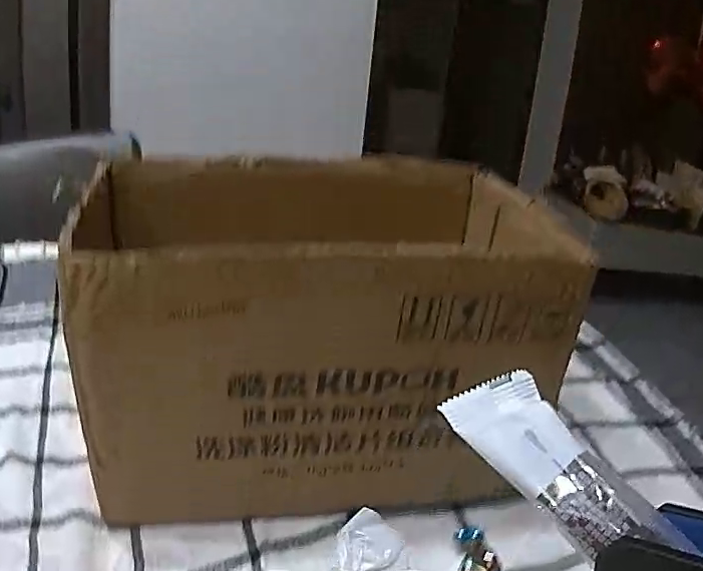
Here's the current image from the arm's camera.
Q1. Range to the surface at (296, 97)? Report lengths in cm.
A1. 139.5 cm

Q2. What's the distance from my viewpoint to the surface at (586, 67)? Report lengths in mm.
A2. 2330 mm

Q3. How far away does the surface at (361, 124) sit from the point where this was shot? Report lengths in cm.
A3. 146.7 cm

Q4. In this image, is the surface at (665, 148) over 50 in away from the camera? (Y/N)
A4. Y

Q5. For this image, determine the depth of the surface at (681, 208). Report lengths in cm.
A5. 239.3 cm

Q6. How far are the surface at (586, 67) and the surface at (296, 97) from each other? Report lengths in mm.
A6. 1510 mm

